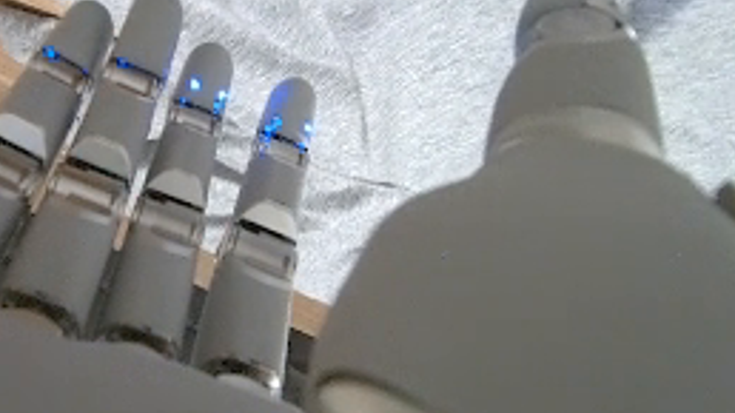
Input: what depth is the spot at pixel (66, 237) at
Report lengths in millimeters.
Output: The depth is 97 mm.
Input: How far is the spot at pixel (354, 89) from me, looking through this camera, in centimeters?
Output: 29.0 cm or so.
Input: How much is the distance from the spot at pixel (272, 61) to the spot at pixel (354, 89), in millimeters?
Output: I get 39 mm.
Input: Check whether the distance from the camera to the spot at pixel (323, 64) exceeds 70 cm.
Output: no
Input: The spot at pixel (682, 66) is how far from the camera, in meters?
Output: The depth is 0.246 m.
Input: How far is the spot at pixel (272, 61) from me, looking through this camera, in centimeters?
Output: It's 28.3 cm away.
